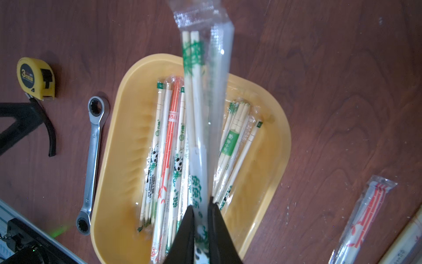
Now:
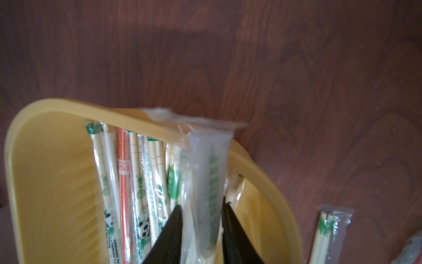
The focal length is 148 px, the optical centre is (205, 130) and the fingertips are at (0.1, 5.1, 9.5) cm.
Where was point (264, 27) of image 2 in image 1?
[278, 35]
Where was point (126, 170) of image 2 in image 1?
[175, 118]
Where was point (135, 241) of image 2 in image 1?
[172, 171]
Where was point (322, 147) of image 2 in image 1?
[311, 116]
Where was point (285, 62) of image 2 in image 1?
[290, 58]
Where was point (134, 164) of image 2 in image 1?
[180, 115]
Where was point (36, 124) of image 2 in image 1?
[140, 72]
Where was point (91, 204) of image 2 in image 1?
[141, 145]
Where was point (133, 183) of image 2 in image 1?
[177, 129]
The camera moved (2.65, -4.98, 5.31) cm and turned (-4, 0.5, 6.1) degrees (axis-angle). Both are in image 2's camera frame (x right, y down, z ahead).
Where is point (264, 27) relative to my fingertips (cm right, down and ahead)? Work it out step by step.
In image 1: (278, 35)
Lens distortion: small, but non-square pixels can throw off triangulation
Depth by eye ≈ 10.0 cm
Right of the camera ≈ 4.0 cm
Down from the camera ≈ -6.5 cm
Offset = (right, down, depth) - fingertips = (4.0, -6.5, 10.0) - (0.1, 5.1, 9.5) = (3.9, -11.6, 0.5) cm
Between the fingers? no
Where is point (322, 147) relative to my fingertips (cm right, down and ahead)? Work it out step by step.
In image 1: (311, 116)
Lens distortion: small
Corrected for the turn = (311, 116) rotated by (4, -0.5, -6.1) degrees = (308, 94)
Parallax in y = 94 - 147 = -53 px
Pixels from centre = 94 - 130 = -36 px
Depth = (focal length * move down - pixels from centre * move ahead) / parallax = (148 * (-4.98) - (-36) * 5.31) / (-53) = (-737.04 - (-191.16)) / (-53) = -545.88 / (-53) = 10.3 cm
Right of the camera = (x - centre x) * depth / focal length = (322 - 205) * 10.3 / 148 = 8.1 cm
Down from the camera = (y - centre y) * depth / focal length = (147 - 130) * 10.3 / 148 = 1.2 cm
Offset = (right, down, depth) - fingertips = (8.1, 1.2, 10.3) - (0.1, 5.1, 9.5) = (8.0, -3.9, 0.8) cm
Between the fingers? no
